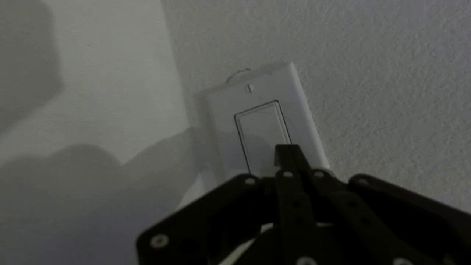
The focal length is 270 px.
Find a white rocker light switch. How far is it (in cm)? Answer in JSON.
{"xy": [259, 126], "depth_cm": 19.3}
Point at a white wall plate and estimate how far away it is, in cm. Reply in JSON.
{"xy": [300, 114], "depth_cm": 18.7}
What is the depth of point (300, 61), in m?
0.194
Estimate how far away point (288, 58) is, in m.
0.196
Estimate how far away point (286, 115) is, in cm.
18.9
